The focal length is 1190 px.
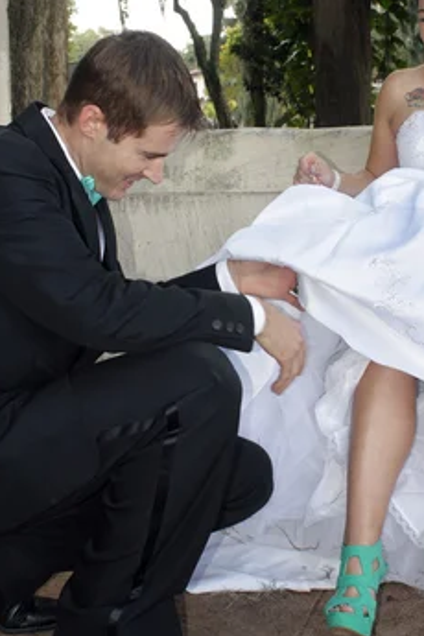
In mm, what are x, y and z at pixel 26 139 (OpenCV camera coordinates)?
(-379, -366, 2431)

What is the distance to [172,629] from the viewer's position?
2.51 meters

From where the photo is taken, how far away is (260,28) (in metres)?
15.1

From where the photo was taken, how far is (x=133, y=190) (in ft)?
14.8

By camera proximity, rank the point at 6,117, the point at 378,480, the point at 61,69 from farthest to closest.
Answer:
1. the point at 61,69
2. the point at 6,117
3. the point at 378,480

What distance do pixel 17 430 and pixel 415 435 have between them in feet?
3.62

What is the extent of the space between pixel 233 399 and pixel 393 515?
782 millimetres

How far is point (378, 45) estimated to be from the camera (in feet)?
39.2

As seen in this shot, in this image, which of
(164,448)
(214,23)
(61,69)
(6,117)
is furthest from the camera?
(214,23)

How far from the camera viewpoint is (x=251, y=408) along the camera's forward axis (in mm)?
3112

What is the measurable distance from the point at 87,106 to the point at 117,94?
7cm

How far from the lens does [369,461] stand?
284 cm

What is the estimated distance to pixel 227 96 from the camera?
85.7 ft

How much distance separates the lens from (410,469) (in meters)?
3.02

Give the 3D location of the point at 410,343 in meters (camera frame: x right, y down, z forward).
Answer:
(0.46, 0.06, 2.73)

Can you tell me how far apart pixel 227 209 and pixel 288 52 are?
736 cm

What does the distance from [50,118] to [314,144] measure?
2093mm

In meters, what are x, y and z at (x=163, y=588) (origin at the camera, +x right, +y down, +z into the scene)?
(-0.10, 0.55, 2.45)

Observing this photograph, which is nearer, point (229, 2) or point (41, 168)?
point (41, 168)

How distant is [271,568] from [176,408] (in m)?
0.97

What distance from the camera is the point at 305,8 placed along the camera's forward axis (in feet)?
34.4

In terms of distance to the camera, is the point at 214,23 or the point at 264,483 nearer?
the point at 264,483
